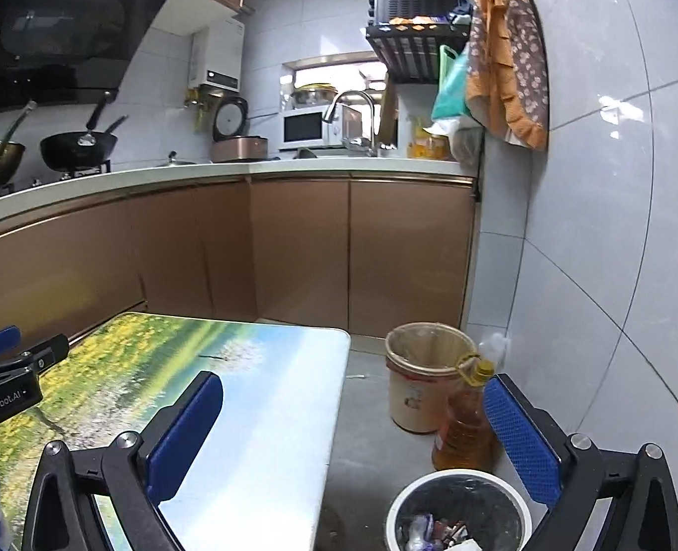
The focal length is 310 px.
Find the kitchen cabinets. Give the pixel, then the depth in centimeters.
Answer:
[296,256], 127.2 centimeters

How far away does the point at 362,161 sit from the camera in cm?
105.2

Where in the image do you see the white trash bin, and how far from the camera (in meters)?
[458, 534], 0.409 meters

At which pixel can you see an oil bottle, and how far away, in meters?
[468, 430], 0.613 meters

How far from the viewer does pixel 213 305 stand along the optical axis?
3.698 ft

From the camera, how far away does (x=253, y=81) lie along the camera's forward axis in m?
1.637

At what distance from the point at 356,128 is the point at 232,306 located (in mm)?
1142

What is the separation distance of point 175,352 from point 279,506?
0.364 m

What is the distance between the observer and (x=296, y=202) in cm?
119.8

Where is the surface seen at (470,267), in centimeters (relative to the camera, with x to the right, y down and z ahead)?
(45.7, -3.2, 100.1)

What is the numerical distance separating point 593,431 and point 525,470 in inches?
14.62

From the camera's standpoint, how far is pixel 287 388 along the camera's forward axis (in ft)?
1.368

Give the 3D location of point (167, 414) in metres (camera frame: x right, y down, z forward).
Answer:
(-0.054, 0.042, 0.077)

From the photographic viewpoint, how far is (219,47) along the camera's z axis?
1313mm

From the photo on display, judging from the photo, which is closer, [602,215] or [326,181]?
[602,215]

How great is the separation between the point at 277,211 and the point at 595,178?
3.673 ft

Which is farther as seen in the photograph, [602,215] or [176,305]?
[176,305]

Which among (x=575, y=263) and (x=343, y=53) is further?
(x=343, y=53)

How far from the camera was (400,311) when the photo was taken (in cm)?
119.4

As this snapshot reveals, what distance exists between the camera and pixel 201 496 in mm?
234

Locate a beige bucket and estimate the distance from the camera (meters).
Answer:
[421, 380], 0.758 meters
